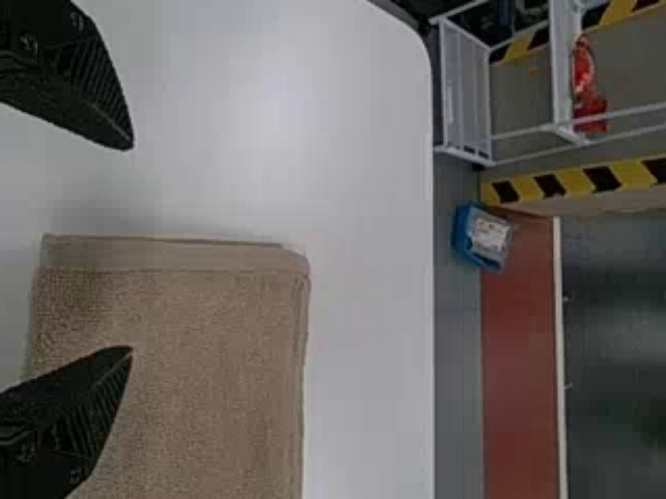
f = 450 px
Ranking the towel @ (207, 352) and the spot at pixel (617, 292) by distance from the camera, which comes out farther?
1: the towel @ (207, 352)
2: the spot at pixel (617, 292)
2
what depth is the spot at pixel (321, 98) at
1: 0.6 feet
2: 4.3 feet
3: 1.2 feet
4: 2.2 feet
3
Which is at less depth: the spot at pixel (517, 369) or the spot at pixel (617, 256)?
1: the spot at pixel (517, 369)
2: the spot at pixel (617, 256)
1
